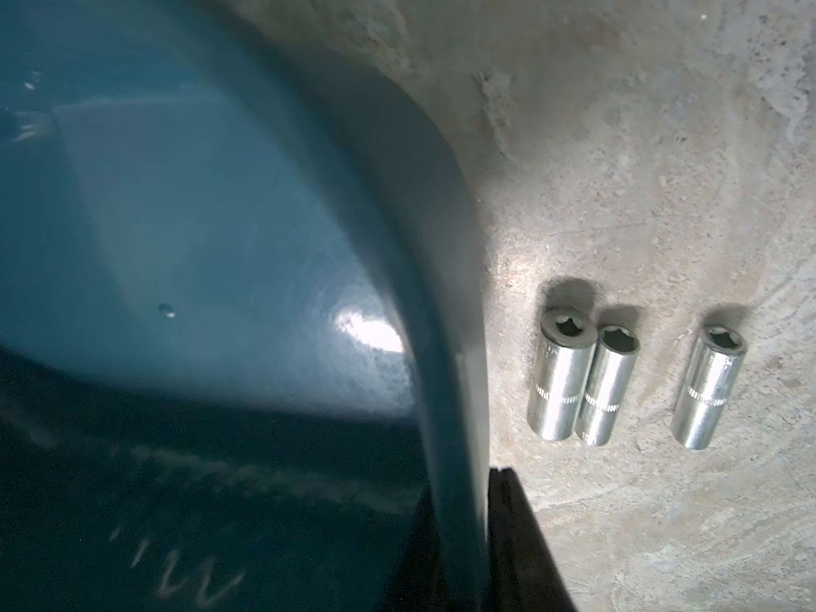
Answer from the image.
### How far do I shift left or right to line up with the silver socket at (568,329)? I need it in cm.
right: 3.6 cm

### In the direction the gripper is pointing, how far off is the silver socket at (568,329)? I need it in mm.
59 mm

